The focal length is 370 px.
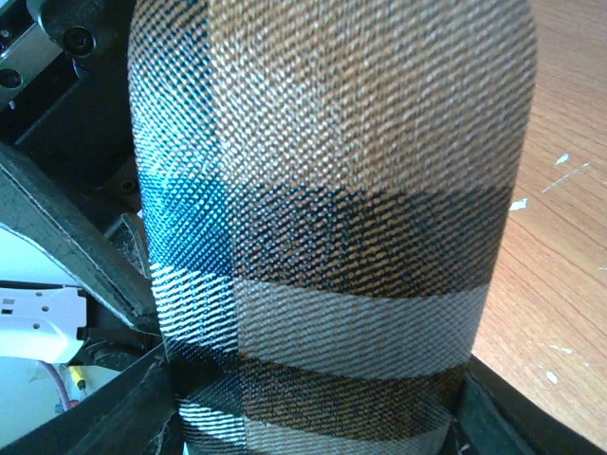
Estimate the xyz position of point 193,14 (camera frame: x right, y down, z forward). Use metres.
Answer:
(-0.015, -0.028, 0.049)

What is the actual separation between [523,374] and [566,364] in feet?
0.082

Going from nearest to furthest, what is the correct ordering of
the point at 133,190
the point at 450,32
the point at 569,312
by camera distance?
the point at 450,32 → the point at 133,190 → the point at 569,312

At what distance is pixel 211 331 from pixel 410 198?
0.041 meters

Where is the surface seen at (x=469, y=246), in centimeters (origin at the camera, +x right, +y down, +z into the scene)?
(2.5, 0.3, 5.6)

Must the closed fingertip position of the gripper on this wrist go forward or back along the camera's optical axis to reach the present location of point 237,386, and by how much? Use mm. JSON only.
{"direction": "back", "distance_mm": 27}

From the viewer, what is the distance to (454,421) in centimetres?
6.8

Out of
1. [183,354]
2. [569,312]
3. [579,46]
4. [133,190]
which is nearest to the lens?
[183,354]

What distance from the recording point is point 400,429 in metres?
0.055

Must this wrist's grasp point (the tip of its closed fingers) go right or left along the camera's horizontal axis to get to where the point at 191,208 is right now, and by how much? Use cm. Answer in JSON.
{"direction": "left", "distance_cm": 1.9}

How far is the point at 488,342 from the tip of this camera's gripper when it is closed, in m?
0.199

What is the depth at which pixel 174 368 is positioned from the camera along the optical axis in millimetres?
72

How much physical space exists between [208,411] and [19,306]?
1.211ft

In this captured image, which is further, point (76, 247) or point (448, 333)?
point (76, 247)

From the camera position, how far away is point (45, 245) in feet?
0.279

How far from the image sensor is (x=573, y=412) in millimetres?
207

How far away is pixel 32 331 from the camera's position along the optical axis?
0.344 metres

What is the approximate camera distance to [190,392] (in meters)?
0.073

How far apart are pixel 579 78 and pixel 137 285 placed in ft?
0.948

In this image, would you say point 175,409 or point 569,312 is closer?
point 175,409

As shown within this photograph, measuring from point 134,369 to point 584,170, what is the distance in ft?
0.877

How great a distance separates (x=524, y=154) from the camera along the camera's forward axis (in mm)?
254

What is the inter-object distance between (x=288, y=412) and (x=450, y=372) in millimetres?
30

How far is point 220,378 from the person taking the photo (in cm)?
7.0

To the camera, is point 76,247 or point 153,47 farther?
point 76,247

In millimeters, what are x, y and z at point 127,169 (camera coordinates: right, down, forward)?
(-67, -22, 141)

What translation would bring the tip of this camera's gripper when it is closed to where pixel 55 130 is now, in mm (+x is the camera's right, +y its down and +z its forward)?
(-85, -65, 28)
